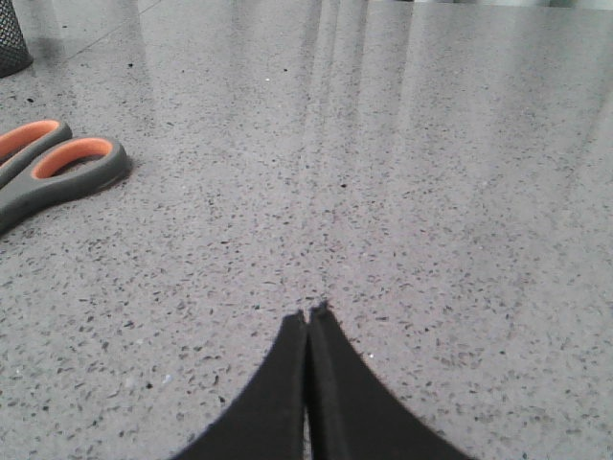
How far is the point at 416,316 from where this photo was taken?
0.18 meters

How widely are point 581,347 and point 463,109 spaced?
20.1 centimetres

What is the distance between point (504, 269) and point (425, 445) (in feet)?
0.49

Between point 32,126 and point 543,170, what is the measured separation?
0.29 m

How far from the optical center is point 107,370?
156 mm

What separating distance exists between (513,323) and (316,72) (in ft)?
0.88

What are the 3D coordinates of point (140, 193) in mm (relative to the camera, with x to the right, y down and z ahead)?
(-86, -14, 238)

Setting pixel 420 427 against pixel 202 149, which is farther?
pixel 202 149

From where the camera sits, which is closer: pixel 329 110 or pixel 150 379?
pixel 150 379

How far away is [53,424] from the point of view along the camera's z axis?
0.14 m

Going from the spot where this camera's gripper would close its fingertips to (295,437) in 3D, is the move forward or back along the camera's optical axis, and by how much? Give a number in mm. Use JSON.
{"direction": "back", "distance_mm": 52}

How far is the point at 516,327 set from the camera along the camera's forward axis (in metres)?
0.17

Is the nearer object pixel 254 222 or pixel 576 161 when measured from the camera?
pixel 254 222

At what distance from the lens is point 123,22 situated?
0.48 m

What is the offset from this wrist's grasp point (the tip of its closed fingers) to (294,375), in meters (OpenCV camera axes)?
(-0.003, -0.004, -0.033)

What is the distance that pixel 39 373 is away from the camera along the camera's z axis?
155mm

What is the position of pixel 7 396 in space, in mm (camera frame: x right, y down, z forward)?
(-95, 55, 148)

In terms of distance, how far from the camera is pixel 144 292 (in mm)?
184

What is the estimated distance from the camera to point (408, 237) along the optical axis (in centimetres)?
21.4

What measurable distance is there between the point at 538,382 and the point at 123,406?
0.13 m

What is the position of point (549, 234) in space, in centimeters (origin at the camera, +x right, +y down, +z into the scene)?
(11.0, 0.7, 21.8)

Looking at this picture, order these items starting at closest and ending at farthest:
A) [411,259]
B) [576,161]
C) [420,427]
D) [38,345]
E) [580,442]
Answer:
1. [420,427]
2. [580,442]
3. [38,345]
4. [411,259]
5. [576,161]

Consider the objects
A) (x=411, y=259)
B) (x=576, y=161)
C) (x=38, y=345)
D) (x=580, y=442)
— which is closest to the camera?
(x=580, y=442)

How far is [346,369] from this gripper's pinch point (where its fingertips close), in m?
0.03

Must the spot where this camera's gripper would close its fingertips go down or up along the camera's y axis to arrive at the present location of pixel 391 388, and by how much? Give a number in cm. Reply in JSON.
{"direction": "down", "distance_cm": 2.3}

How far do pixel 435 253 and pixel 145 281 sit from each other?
0.401ft

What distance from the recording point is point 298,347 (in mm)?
94
